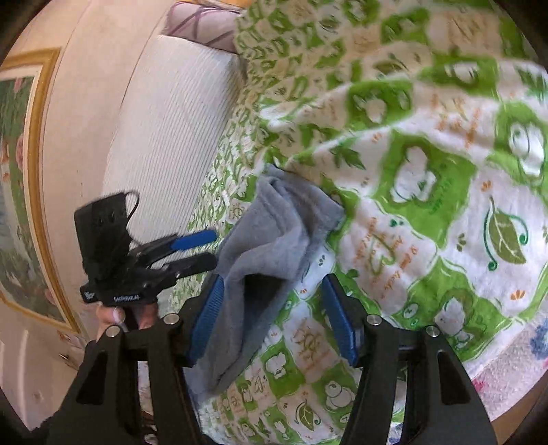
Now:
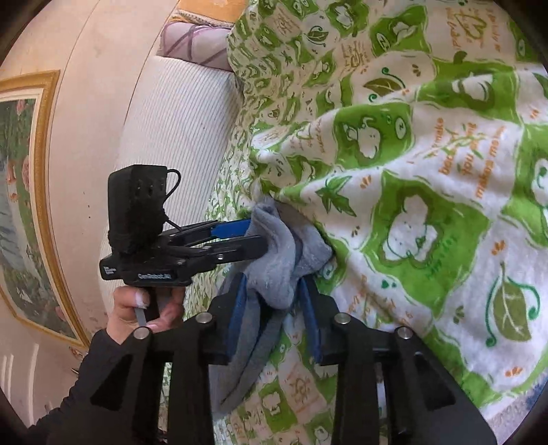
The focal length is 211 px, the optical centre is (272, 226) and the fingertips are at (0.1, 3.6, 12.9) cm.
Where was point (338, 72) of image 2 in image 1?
[347, 55]
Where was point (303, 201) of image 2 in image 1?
[313, 162]
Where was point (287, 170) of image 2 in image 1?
[297, 138]
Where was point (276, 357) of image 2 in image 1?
[281, 316]
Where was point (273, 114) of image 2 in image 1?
[280, 92]
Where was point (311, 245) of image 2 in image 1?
[323, 207]
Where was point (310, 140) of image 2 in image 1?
[323, 109]
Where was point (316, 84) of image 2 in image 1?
[327, 66]
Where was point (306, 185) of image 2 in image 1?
[318, 147]
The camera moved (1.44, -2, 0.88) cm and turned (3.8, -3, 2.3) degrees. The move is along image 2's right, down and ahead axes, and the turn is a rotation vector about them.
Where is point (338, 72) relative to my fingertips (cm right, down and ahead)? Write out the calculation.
In image 1: (347, 55)
Lens distortion: too large to triangulate
Depth by eye ≈ 11.9 cm
Right of the camera ≈ 4.9 cm
Down from the camera ≈ -11.4 cm
From the fingertips = (right, down, depth) - fingertips = (4.9, -11.4, 11.9) - (0.1, 3.6, 12.9) = (4.8, -15.0, -1.0) cm
If I closed now, would that point be between the fingertips? no
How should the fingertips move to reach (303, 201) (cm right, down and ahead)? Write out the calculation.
In image 1: (313, 162)
Lens distortion: too large to triangulate
Depth by eye ≈ 12.0 cm
Right of the camera = (x - centre x) * depth / focal length = (303 - 272) * 12.0 / 211 = 1.8 cm
Down from the camera = (y - centre y) * depth / focal length = (201 - 226) * 12.0 / 211 = -1.4 cm
From the fingertips = (right, down, depth) - fingertips = (1.8, -1.4, 12.0) - (0.1, 3.6, 12.9) = (1.7, -5.0, -0.9) cm
If I closed now, would that point be between the fingertips? no
